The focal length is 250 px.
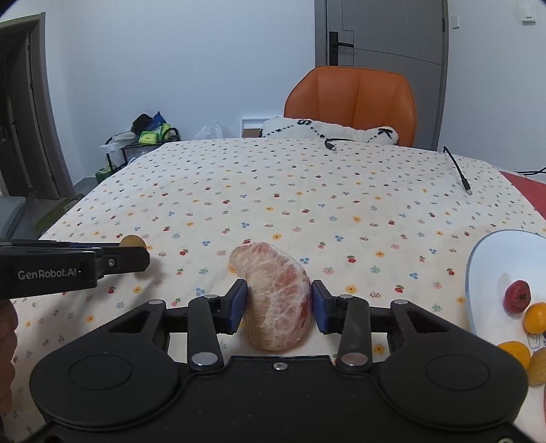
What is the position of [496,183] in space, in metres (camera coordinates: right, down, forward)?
(0.383, -0.073, 0.326)

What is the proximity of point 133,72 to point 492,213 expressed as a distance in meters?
2.215

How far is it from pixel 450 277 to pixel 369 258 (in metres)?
0.074

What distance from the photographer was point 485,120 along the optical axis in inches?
35.23

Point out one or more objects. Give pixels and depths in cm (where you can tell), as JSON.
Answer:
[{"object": "white bowl", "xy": [487, 259], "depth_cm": 14.4}, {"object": "red fruit", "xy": [518, 296]}, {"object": "brown fruit", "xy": [132, 242]}, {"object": "peeled pink pomelo segment", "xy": [278, 299], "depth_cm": 13.0}]

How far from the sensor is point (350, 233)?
0.228 metres

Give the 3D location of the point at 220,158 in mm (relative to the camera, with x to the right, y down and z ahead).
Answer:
(-98, -109, 399)

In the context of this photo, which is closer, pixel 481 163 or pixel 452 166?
pixel 452 166

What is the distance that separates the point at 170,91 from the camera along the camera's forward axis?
5.142 feet

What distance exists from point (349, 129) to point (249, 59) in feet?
3.515

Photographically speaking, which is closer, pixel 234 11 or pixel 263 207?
pixel 263 207

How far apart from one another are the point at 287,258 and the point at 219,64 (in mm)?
1736

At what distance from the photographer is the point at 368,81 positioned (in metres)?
0.776

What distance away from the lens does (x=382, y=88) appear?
0.744 meters

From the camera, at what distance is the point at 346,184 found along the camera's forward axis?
30.8cm

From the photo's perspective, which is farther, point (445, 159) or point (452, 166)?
point (445, 159)

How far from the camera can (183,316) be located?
86mm

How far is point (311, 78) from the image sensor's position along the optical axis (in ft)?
2.764
